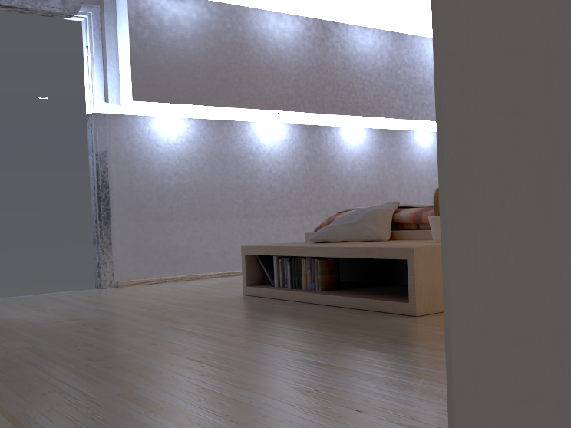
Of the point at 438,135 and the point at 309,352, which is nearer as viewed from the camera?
the point at 438,135

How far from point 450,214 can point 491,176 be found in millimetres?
120

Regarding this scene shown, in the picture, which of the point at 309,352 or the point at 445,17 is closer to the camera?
the point at 445,17

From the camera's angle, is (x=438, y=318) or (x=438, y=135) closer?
(x=438, y=135)

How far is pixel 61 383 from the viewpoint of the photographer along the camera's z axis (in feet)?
6.60

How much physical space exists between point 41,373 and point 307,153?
427 cm

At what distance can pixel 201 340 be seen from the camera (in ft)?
8.59

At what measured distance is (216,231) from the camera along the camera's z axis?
5.63 metres

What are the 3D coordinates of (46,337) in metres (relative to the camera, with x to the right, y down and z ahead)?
(-1.02, 0.52, 2.90)

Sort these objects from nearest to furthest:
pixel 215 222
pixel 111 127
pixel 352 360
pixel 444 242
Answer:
pixel 444 242
pixel 352 360
pixel 111 127
pixel 215 222

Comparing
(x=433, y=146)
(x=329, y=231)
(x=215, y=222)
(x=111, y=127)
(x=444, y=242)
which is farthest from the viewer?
(x=433, y=146)

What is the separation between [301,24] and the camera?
5911mm

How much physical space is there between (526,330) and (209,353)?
140cm

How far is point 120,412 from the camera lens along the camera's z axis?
1.65 m

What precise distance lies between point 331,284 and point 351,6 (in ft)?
11.2

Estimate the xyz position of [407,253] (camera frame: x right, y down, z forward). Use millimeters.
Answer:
(539, 175, 3000)

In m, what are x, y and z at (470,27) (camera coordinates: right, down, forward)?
(0.30, -0.30, 1.11)

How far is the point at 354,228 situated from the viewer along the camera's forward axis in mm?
3960

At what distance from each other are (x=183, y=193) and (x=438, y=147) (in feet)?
14.9

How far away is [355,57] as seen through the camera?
625 cm

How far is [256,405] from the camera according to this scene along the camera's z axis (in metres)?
1.65

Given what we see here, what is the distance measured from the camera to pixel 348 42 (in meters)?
6.20

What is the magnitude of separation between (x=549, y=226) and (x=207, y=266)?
452 cm
